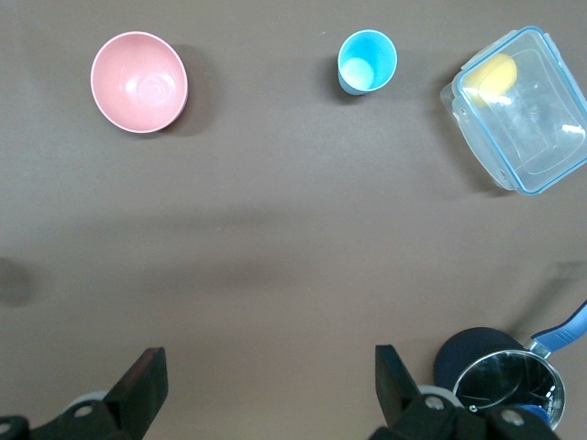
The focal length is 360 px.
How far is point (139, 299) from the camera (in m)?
0.594
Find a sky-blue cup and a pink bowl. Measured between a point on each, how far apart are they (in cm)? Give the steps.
Sky-blue cup: pixel (368, 55), depth ≈ 51.3 cm
Pink bowl: pixel (138, 78), depth ≈ 52.5 cm
Offset across the image ≈ 34.1 cm
Depth offset = 52.5 - 51.3 = 1.2 cm
Straight-line distance = √(offset across the image² + depth offset²) = √(34.1² + 1.2²) = 34.1 cm
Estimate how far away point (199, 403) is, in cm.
62.3
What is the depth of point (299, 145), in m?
0.552
